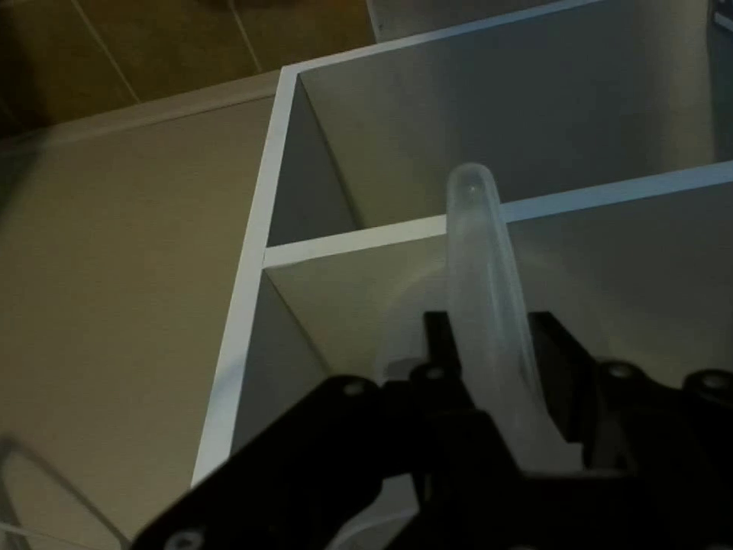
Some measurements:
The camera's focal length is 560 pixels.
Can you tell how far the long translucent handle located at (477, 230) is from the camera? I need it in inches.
8.4 inches

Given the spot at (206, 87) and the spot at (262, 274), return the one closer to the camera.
the spot at (262, 274)

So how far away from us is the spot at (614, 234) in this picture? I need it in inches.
9.8 inches

